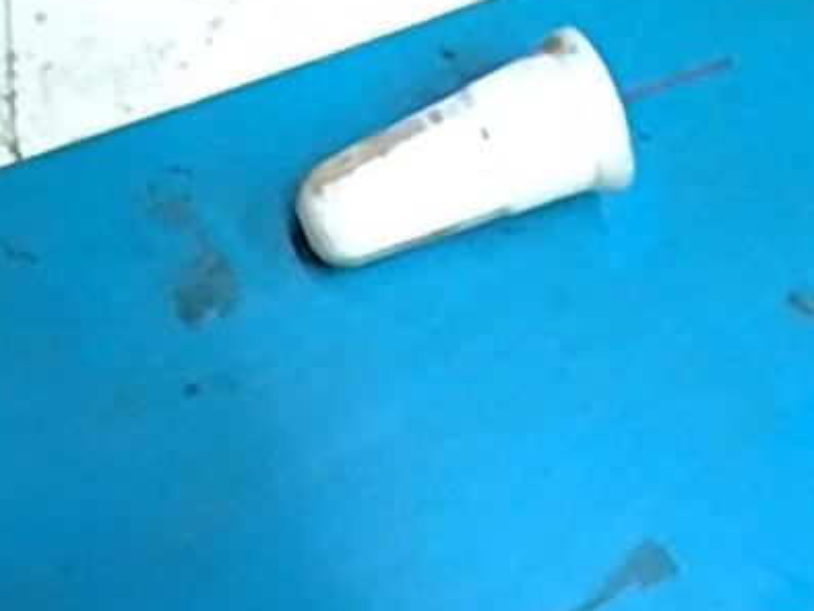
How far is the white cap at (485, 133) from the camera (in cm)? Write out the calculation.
Opposite edges: (294, 197), (624, 103)
Physical size ≈ 2.4 cm
Size in the image = √((624 - 294)² + (197 - 103)²) = 343 px
Focal length ≈ 1420 px
Depth = focal length · physical size / size in the image = 1420 · 2.4 / 343 = 9.9 cm
